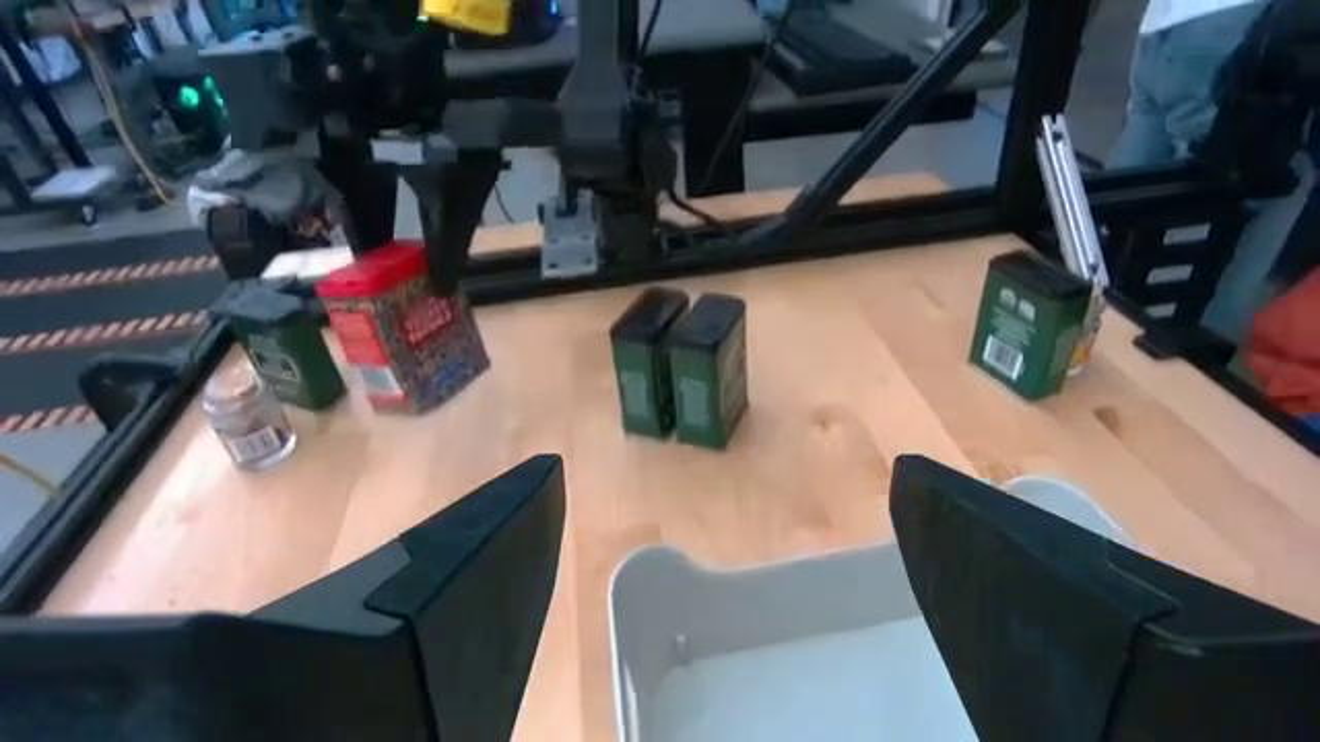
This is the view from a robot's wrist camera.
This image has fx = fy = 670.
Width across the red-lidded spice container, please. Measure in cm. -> 6.7
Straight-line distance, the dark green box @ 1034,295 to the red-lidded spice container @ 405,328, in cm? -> 36.3
